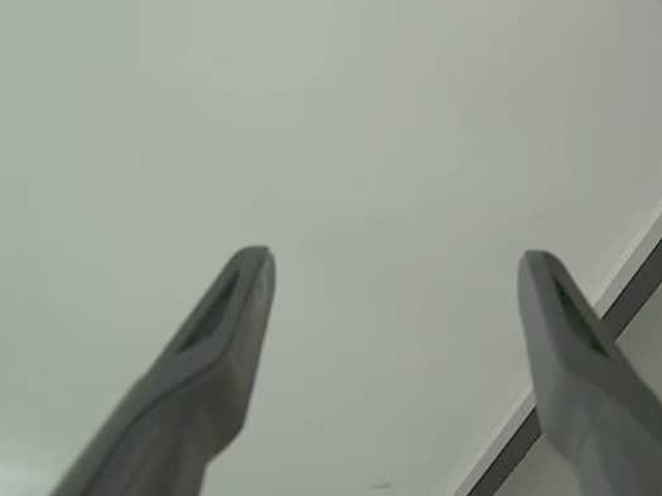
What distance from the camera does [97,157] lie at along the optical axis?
0.718 meters

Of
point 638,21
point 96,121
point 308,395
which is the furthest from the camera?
point 308,395

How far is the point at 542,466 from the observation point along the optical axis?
894 millimetres

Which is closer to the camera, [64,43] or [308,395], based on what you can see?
[64,43]

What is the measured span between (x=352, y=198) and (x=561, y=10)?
0.303 metres

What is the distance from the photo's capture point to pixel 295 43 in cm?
62.7

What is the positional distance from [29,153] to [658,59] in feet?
2.254

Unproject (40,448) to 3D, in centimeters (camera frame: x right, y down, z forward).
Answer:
(-44.5, 30.8, 100.9)

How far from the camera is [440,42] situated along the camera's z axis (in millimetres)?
612

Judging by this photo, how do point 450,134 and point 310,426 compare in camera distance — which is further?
point 310,426

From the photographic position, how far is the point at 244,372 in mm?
92

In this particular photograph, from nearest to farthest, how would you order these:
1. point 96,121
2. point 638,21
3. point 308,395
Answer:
point 638,21 → point 96,121 → point 308,395

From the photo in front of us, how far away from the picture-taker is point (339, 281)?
79.1cm

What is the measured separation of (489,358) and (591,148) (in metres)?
0.332

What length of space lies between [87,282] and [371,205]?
37.7 cm

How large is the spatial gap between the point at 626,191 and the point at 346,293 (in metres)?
0.367

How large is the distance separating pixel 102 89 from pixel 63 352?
1.310 ft

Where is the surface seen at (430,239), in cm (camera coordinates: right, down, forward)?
(12.0, -1.1, 74.5)

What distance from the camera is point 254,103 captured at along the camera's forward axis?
2.185ft

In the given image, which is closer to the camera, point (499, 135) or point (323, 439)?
point (499, 135)

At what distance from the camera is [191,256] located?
0.788 metres

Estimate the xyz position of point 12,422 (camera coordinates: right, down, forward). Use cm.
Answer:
(-47.4, 26.1, 98.2)

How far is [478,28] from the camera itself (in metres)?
0.601
